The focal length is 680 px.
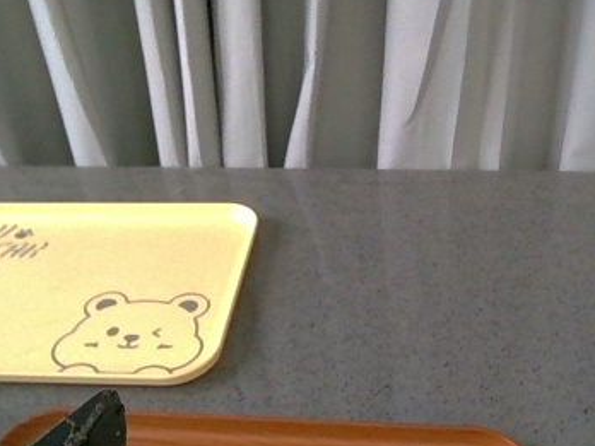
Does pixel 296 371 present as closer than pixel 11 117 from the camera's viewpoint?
Yes

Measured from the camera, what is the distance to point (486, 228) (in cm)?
58.7

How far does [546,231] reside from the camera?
57.9 cm

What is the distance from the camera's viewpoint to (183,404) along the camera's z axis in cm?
42.6

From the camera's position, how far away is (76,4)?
2.171 ft

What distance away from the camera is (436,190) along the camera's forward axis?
653mm

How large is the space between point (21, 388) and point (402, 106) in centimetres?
39.6

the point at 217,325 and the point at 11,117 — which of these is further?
the point at 11,117

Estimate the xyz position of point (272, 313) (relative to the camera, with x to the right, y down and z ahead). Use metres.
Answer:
(-0.017, 0.067, 0.500)

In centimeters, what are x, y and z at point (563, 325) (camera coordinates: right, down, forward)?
(18.9, 7.3, 46.7)

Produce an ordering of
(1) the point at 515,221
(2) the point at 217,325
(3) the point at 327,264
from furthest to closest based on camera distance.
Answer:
(1) the point at 515,221 → (3) the point at 327,264 → (2) the point at 217,325

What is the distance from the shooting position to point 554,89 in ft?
2.092

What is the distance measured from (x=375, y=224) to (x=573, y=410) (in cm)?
25.5

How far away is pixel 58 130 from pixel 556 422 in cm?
59.2

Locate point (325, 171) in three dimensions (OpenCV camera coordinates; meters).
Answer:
(0.030, -0.052, 0.701)

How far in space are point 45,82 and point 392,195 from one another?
377mm

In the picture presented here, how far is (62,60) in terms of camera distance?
0.677 m

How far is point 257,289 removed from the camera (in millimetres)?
526

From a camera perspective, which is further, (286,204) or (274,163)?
(274,163)

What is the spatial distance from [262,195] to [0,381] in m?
0.292

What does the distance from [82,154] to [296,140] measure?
231 mm

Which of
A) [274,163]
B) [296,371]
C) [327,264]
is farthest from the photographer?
[274,163]

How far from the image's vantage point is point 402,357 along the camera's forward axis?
0.448 meters
